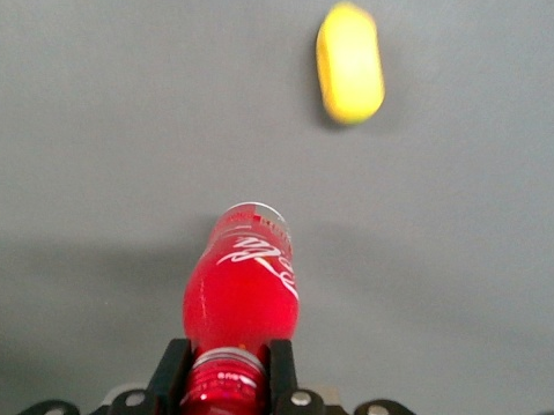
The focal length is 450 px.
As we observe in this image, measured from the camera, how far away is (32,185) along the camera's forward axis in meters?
0.383

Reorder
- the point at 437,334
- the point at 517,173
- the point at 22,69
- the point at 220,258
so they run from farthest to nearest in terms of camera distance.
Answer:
the point at 437,334, the point at 517,173, the point at 22,69, the point at 220,258

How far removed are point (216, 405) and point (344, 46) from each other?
284mm

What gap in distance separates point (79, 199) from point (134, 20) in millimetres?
161

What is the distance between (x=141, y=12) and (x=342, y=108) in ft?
0.596

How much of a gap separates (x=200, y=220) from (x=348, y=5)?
21.8 centimetres

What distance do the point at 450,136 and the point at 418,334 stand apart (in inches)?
7.29

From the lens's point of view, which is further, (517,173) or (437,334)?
(437,334)

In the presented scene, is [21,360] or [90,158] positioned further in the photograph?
[21,360]

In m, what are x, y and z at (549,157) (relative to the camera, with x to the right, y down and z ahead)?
(0.236, -0.043, 0.397)

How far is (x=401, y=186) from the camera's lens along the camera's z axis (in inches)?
15.63

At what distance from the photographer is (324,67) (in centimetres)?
35.3

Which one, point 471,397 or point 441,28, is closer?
point 441,28

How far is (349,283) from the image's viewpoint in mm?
413

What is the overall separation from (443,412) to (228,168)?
320 mm

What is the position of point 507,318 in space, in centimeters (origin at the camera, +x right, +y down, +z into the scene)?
(21.5, 10.4, 42.7)

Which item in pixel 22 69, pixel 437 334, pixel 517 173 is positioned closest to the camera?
pixel 22 69

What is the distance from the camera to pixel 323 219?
0.400 m

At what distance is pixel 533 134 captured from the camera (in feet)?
1.287

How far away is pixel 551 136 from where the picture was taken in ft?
1.290

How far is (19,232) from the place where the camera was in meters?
0.391

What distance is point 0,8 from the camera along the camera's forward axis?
1.156ft

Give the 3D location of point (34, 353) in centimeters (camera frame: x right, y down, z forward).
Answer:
(-23.5, 14.1, 41.5)
